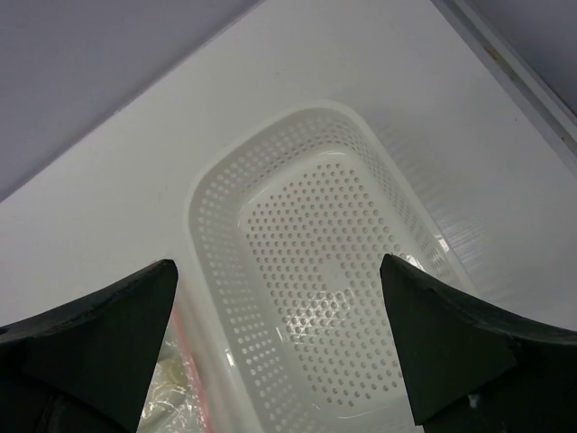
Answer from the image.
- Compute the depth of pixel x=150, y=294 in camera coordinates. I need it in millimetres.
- It's 120mm away.
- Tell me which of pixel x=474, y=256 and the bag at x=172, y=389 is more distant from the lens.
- That's the bag at x=172, y=389.
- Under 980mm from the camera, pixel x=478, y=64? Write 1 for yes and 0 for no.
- 1
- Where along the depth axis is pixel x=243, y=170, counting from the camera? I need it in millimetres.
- Maybe 440mm.
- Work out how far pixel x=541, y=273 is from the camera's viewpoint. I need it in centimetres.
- Close to 34.8cm.
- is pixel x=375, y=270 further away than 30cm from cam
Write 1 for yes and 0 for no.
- 1
